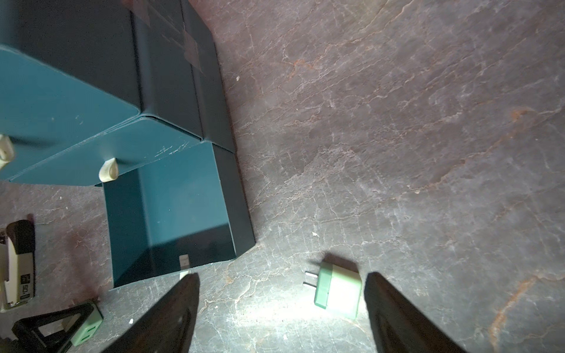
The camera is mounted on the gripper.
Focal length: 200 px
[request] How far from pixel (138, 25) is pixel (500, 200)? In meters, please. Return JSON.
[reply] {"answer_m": 0.381}
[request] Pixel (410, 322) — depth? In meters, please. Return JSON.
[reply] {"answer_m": 0.064}
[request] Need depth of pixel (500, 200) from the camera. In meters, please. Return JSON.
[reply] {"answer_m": 0.207}
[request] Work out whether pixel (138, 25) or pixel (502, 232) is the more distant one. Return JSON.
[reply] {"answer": "pixel (502, 232)"}
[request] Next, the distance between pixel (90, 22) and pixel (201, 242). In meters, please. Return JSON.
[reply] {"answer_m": 0.252}
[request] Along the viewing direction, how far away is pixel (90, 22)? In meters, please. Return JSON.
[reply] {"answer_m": 0.127}
